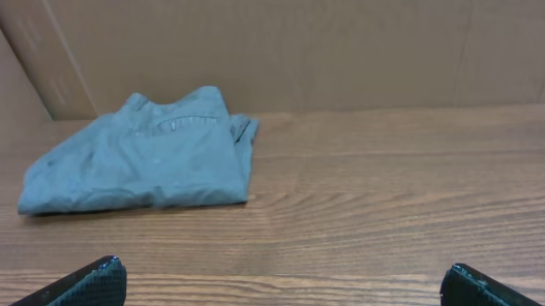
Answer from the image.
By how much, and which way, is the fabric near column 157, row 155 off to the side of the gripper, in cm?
Left by 16.9 cm
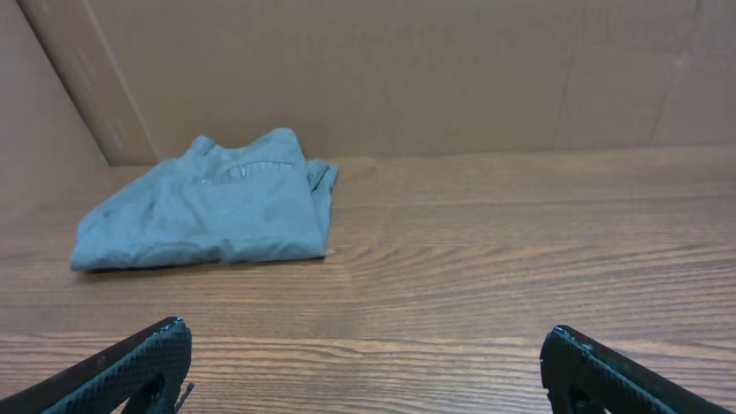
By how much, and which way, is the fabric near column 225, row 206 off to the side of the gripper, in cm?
Left by 16.8 cm
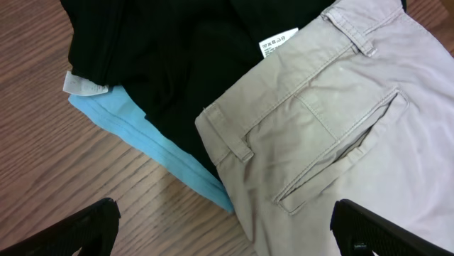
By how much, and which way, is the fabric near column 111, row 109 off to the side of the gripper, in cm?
Left by 10.6 cm
